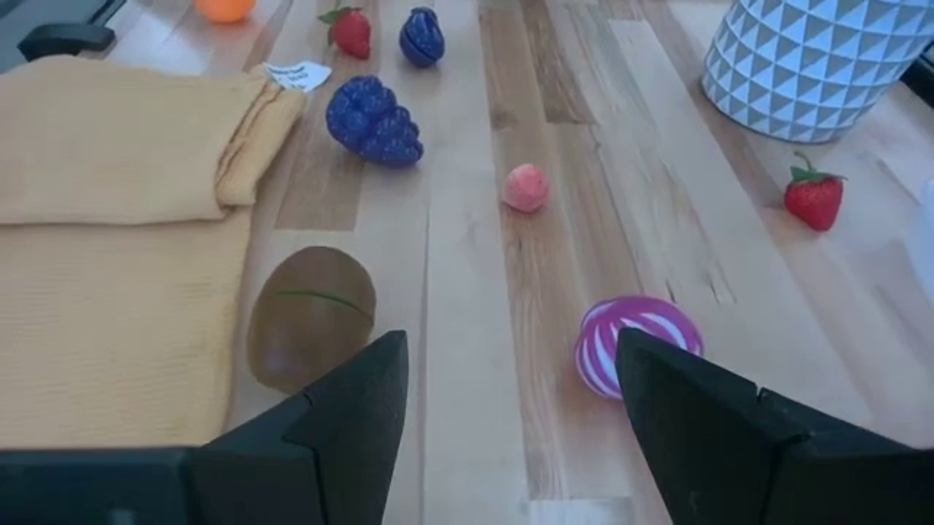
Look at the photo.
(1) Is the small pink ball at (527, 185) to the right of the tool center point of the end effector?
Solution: Yes
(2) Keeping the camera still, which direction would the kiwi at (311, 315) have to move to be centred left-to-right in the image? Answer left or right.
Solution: Right
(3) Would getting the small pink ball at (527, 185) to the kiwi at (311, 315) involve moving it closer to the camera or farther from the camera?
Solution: Closer
